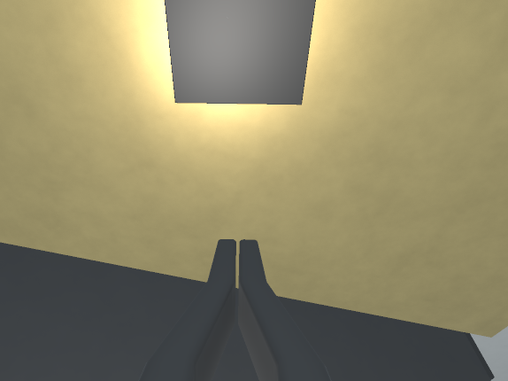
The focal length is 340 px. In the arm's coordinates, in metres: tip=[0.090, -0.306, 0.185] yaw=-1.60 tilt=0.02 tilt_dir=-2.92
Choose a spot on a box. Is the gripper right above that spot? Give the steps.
Box: pixel (239, 45)
Where the gripper would land: (239, 49)
Error right in the picture ≈ 0.000 m
Error up in the picture ≈ 0.003 m
Picture right, in the arm's axes = (cos(yaw), sin(yaw)) = (cos(-1.60), sin(-1.60)) = (-0.029, -1.000)
Picture up, in the arm's axes = (-sin(yaw), cos(yaw)) = (1.000, -0.029)
Move = error right · picture right + error up · picture up = 0.000 · (-0.029, -1.000) + 0.003 · (1.000, -0.029) = (0.003, 0.000) m
New position = tip + move = (0.090, -0.306) + (0.003, 0.000) = (0.093, -0.306) m
Length of the move = √(0.003² + 0.000²) = 0.003 m
Lined up (within 0.02 m)? 0.003 < 0.02, so yes
